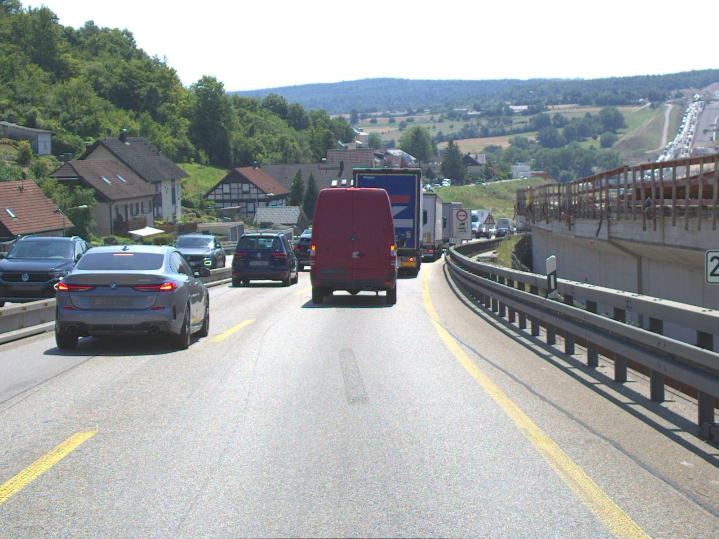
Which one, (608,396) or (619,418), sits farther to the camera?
(608,396)

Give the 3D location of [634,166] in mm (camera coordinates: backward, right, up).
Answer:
(-49658, 8859, 3280)

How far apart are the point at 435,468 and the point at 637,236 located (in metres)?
41.5

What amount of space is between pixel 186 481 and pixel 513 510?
2.22 meters

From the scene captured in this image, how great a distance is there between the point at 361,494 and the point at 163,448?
89.9 inches

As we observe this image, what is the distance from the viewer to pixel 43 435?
11920 mm

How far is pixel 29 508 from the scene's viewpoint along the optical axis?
872 centimetres

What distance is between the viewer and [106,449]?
11.1m

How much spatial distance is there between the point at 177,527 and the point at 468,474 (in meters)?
2.53

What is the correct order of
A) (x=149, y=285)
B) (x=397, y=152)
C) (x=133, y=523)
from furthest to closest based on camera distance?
1. (x=397, y=152)
2. (x=149, y=285)
3. (x=133, y=523)

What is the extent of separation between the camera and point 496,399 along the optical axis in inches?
581

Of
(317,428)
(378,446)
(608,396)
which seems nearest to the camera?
(378,446)

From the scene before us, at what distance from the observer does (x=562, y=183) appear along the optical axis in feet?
240

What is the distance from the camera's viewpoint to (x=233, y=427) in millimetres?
12437

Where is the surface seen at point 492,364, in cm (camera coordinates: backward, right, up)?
(-1871, 161, -114)

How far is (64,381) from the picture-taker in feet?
54.0

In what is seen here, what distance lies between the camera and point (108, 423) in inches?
498

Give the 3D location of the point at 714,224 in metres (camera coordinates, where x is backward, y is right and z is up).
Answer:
(-38.30, 8.81, 1.10)

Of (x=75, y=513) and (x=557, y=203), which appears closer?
(x=75, y=513)

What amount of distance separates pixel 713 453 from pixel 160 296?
10127mm

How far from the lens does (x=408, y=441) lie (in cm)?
1163

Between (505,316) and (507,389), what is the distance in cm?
1438

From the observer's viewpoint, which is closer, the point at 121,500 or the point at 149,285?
the point at 121,500
